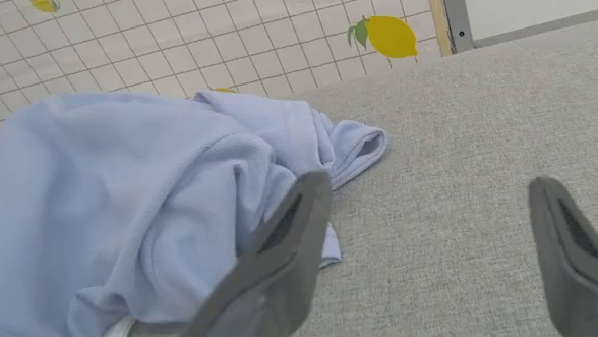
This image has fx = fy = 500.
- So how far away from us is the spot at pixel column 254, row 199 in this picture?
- 24.4 centimeters, roughly.
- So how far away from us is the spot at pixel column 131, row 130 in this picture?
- 29.0 centimeters, roughly.
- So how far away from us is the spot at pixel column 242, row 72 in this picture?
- 96.9 centimeters, roughly.
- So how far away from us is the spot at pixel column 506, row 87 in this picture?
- 31.0 centimeters, roughly.
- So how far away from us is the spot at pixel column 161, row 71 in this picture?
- 99.3 centimeters, roughly.
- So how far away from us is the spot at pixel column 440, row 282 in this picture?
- 19.9 centimeters, roughly.
